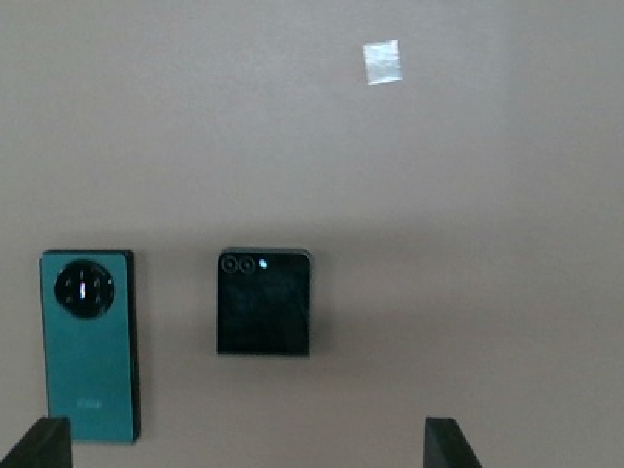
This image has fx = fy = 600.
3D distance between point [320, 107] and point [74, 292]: 0.24 meters
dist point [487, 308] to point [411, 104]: 0.17 meters
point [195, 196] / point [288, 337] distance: 0.13 meters
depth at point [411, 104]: 0.44 meters
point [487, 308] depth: 0.47 meters
